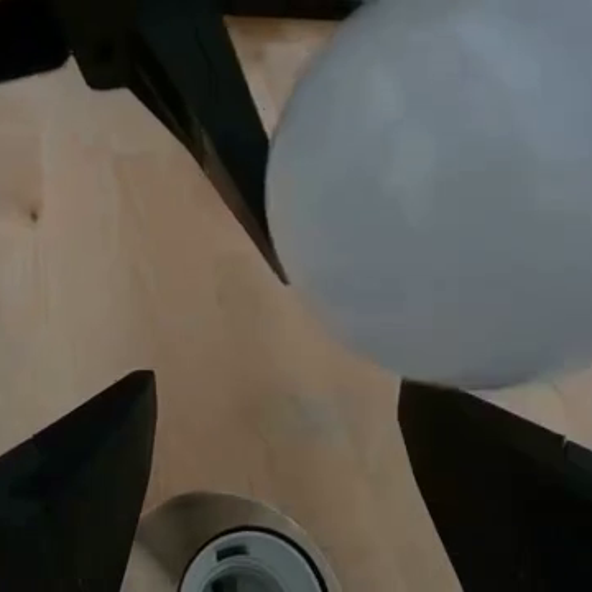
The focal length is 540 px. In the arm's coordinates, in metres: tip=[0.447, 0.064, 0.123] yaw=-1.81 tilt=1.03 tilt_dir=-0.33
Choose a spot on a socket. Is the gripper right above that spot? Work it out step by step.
Socket: pixel (231, 561)
Going straight down, the gripper lands at: (206, 546)
Error right in the picture ~ -0.001 m
Error up in the picture ~ -0.021 m
Picture right, in the arm's axes = (cos(yaw), sin(yaw)) = (cos(-1.81), sin(-1.81)) = (-0.237, -0.972)
Picture up, in the arm's axes = (-sin(yaw), cos(yaw)) = (0.972, -0.237)
Move = error right * picture right + error up * picture up = -0.001 * (-0.237, -0.972) + (-0.021) * (0.972, -0.237) = (-0.020, 0.006) m
New position = tip + move = (0.447, 0.064) + (-0.020, 0.006) = (0.427, 0.070) m
Length of the move = sqrt((-0.020)**2 + 0.006**2) = 0.021 m
Lined up (within 0.02 m)? 0.021 >= 0.02, so no
